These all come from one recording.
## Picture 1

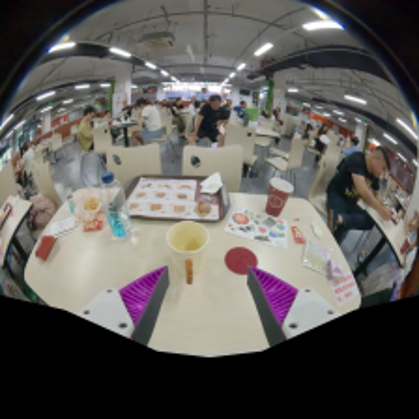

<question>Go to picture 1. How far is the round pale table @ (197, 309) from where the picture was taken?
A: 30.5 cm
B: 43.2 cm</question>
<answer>A</answer>
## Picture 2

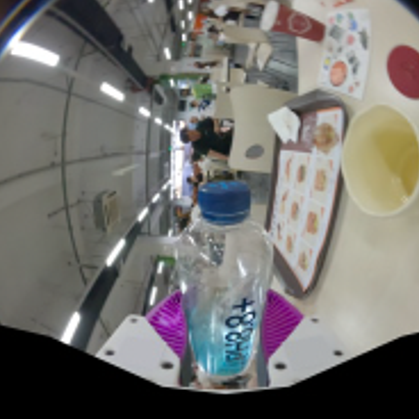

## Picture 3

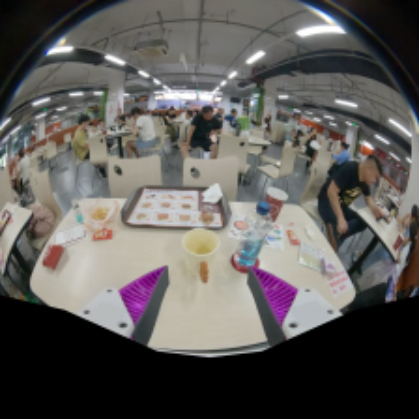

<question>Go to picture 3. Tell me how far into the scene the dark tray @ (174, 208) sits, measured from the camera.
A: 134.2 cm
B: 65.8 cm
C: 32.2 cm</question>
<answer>B</answer>
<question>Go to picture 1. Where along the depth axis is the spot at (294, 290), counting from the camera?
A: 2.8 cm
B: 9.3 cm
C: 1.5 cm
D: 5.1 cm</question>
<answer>B</answer>
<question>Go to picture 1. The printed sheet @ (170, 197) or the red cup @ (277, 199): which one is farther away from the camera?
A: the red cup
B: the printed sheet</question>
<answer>B</answer>
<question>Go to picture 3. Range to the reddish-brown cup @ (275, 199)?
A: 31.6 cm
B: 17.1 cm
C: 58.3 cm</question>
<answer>C</answer>
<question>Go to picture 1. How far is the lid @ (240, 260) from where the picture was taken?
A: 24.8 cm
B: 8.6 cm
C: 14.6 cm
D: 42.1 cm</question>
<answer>D</answer>
